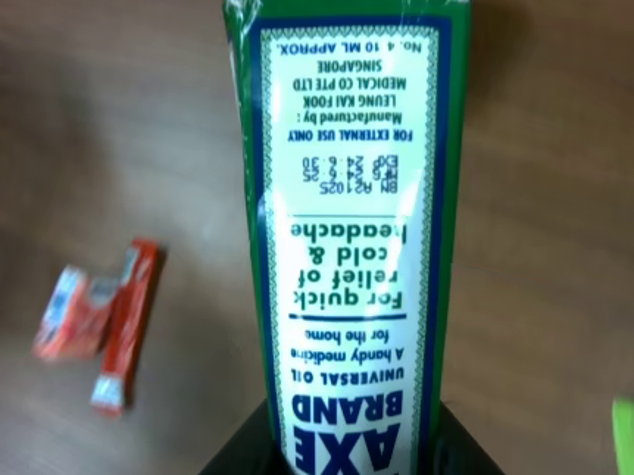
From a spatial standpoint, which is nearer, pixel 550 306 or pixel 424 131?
pixel 424 131

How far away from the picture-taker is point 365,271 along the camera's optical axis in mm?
65

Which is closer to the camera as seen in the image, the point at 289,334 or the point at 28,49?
the point at 289,334

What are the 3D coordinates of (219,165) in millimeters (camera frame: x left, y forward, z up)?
(88, 446, 66)

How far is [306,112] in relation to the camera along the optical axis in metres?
0.062

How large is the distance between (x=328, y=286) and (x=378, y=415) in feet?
0.070

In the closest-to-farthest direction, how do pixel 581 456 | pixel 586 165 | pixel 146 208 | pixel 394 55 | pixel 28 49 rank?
1. pixel 394 55
2. pixel 581 456
3. pixel 586 165
4. pixel 146 208
5. pixel 28 49

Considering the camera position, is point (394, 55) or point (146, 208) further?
point (146, 208)

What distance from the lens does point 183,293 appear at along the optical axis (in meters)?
0.436

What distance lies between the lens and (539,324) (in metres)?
0.358

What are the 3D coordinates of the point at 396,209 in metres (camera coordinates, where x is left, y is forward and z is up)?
(-0.011, 0.064, 0.004)

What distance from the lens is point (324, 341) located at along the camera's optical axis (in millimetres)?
67

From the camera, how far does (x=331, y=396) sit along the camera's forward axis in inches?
2.69

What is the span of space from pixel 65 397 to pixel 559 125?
19.50 inches

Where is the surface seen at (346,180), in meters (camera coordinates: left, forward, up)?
(-0.004, 0.063, 0.008)

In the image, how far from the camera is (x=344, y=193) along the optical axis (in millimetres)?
63

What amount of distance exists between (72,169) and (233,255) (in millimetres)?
192

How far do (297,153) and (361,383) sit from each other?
0.110 ft

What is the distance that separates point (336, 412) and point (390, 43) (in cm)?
5.1

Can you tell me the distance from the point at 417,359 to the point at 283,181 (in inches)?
1.26

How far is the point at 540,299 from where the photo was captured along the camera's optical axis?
0.360 metres

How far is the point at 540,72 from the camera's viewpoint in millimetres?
387

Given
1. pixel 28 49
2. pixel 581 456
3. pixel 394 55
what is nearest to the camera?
pixel 394 55
